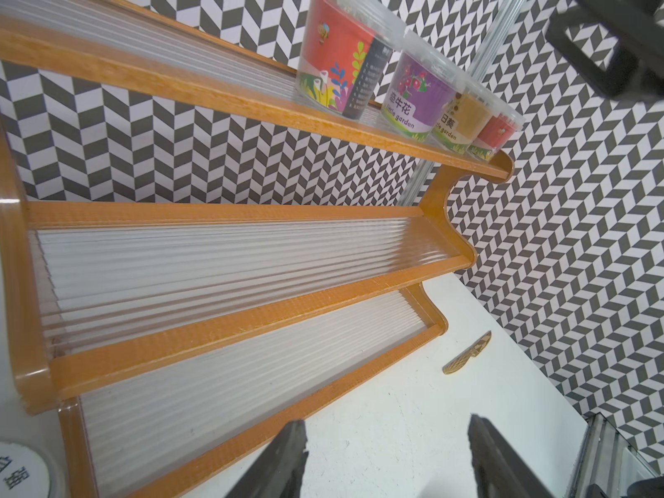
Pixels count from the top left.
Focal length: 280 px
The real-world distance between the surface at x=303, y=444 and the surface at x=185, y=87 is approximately 5.7 inches.
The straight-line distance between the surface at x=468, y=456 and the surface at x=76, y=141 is 26.7 inches.
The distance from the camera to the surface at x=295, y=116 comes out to 6.8 inches.
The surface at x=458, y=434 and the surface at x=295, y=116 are 17.8 inches apart.
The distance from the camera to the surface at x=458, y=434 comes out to 15.3 inches.
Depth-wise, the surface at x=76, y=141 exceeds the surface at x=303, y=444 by 13.7 inches.
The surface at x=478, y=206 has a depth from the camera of 27.4 inches.
